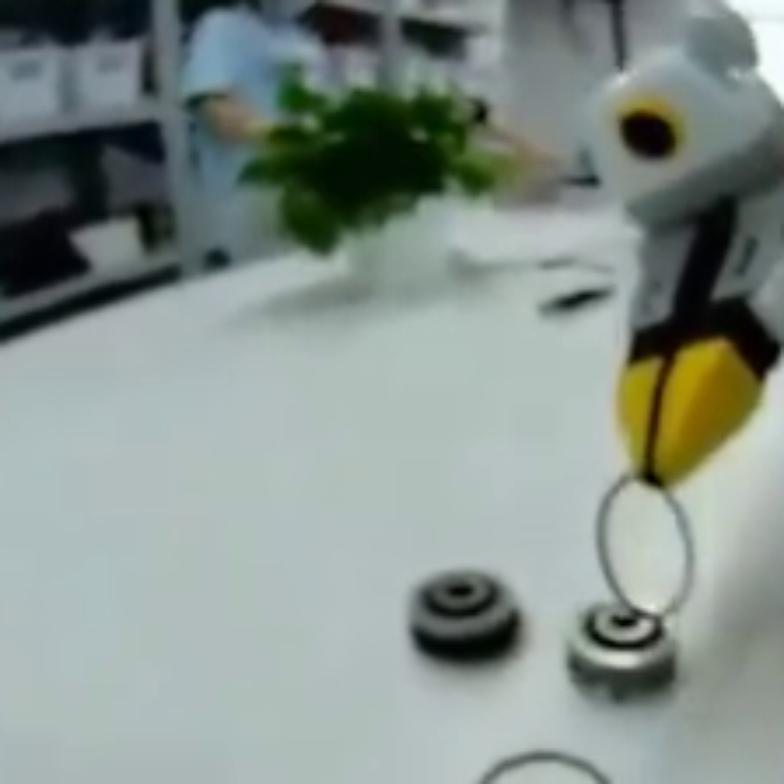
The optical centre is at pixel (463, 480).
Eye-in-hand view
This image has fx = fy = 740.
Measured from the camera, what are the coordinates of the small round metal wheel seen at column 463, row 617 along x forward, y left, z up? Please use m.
(0.279, 0.002, -0.053)
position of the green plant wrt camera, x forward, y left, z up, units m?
(0.875, 0.144, 0.403)
